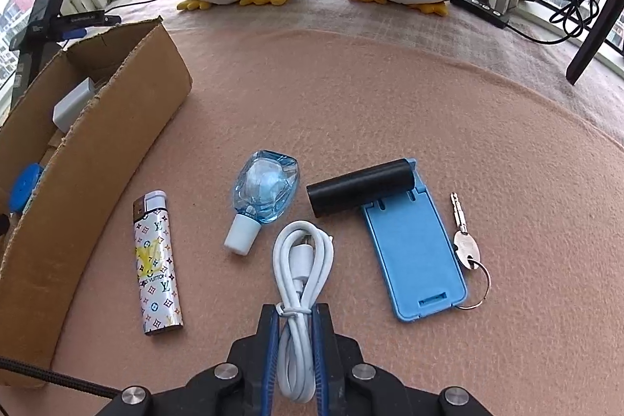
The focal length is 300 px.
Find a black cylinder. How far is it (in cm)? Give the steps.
Location: (359, 187)
Endpoints: (359, 170), (368, 203)
Apparent size = √((368 − 359)² + (203 − 170)²) = 34 px
Actual size ≈ 1.7 cm
Distance = focal length × actual size ÷ apparent size = 300 × 1.7 ÷ 34 = 15.0 cm
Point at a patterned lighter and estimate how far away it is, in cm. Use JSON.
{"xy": [157, 263], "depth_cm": 14.6}
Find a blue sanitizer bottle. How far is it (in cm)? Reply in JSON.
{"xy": [264, 194], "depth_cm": 14.6}
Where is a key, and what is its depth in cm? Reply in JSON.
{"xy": [465, 243], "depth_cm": 13.2}
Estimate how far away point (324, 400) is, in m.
0.07
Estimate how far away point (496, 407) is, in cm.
10.4
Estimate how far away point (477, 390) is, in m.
0.11
